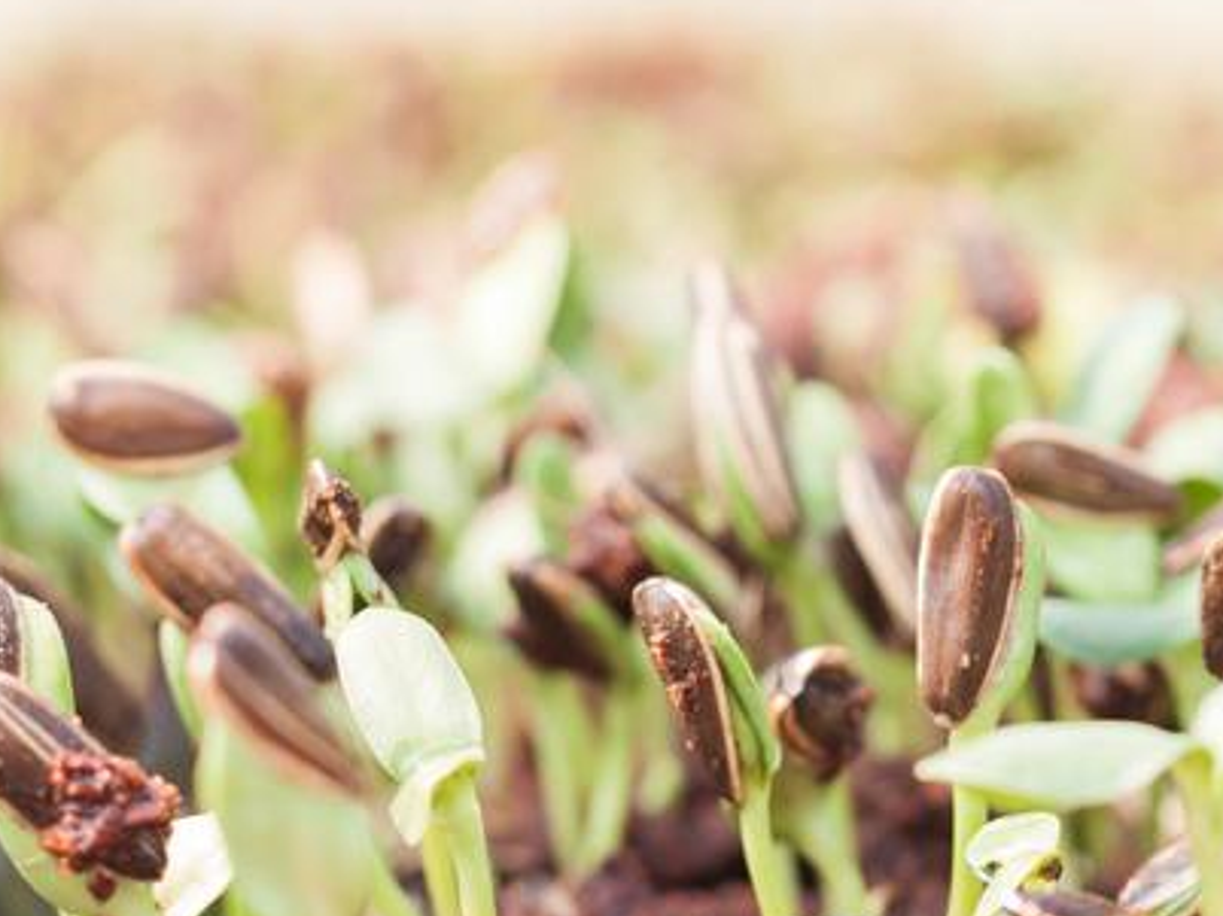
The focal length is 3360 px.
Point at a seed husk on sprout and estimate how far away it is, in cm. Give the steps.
Pixel: (965, 588)
Edges: (950, 725), (981, 470)
Apparent span = sqrt((981 - 950)^2 + (725 - 470)^2) = 257 px
Real span: about 1.3 cm
Distance from the camera = focal length * real span / apparent span = 3360 * 1.3 / 257 = 17.0 cm
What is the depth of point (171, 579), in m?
0.172
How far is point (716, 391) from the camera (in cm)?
20.5
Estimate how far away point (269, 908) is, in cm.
14.3
